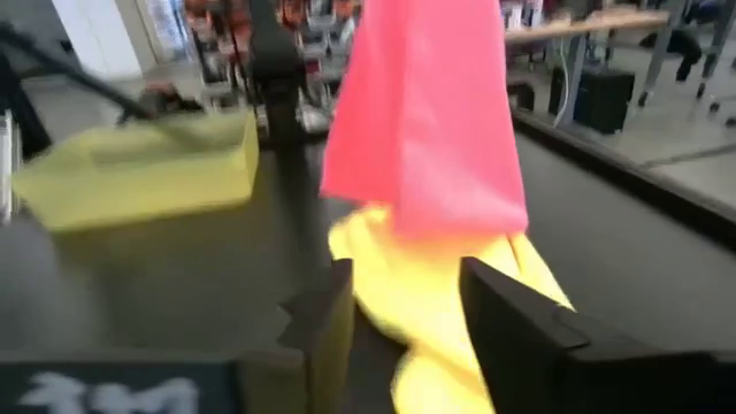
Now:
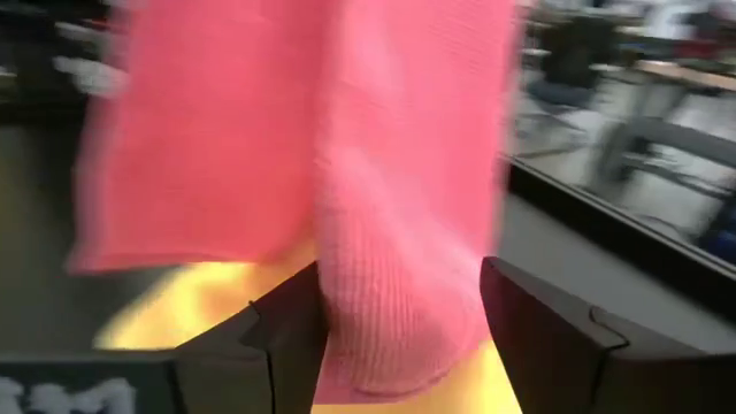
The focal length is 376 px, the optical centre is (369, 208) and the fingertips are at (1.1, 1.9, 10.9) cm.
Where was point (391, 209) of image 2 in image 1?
[439, 176]
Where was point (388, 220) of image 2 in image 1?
[437, 179]
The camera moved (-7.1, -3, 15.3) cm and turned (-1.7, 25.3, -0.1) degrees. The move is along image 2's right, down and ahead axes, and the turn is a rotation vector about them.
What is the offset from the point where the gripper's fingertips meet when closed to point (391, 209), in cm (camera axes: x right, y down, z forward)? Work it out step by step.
Same point in image 1: (439, 176)
Lens distortion: small
Without the rotation = (439, 176) rotated by (1.7, -25.3, 0.1) degrees = (270, 164)
Parallax in x = 270 - 391 = -121 px
Pixels from centre = 270 - 369 = -99 px
Depth = (focal length × move right - pixels from centre × move ahead) / parallax = (376 × (-7.1) - (-99) × 15.3) / (-121) = (-2669.6 - (-1514.7)) / (-121) = -1154.9 / (-121) = 9.5 cm
Right of the camera = (x - centre x) × depth / focal length = (391 - 369) × 9.5 / 376 = 0.6 cm
Down from the camera = (y - centre y) × depth / focal length = (209 - 208) × 9.5 / 376 = 0.0 cm
Offset = (right, down, depth) - fingertips = (0.6, 0.0, 9.5) - (1.1, 1.9, 10.9) = (-0.5, -1.9, -1.4) cm
Between the fingers? no
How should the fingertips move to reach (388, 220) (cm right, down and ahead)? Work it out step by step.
Same point in image 1: (437, 179)
Lens distortion: small
Without the rotation = (437, 179) rotated by (1.7, -25.3, 0.1) degrees = (268, 167)
Parallax in x = 268 - 388 = -120 px
Pixels from centre = 268 - 369 = -101 px
Depth = (focal length × move right - pixels from centre × move ahead) / parallax = (376 × (-7.1) - (-101) × 15.3) / (-120) = (-2669.6 - (-1545.3)) / (-120) = -1124.3 / (-120) = 9.4 cm
Right of the camera = (x - centre x) × depth / focal length = (388 - 369) × 9.4 / 376 = 0.5 cm
Down from the camera = (y - centre y) × depth / focal length = (220 - 208) × 9.4 / 376 = 0.3 cm
Offset = (right, down, depth) - fingertips = (0.5, 0.3, 9.4) - (1.1, 1.9, 10.9) = (-0.6, -1.6, -1.5) cm
Between the fingers? no
